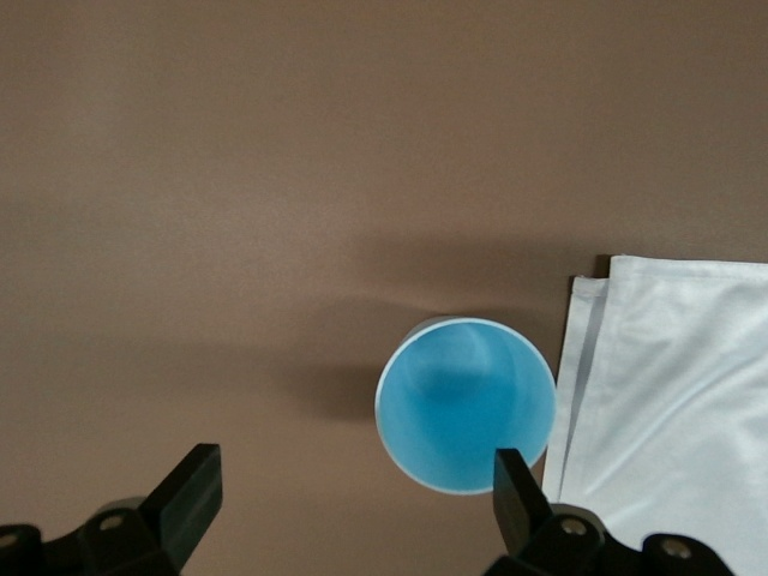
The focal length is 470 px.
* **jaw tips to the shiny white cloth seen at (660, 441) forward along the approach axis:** 11.1 cm
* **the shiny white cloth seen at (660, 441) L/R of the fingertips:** Right
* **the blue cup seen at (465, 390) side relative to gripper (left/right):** Right
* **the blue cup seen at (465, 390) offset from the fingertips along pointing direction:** 11.6 cm
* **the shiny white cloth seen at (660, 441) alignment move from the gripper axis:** 17.5 cm right and 3.7 cm down
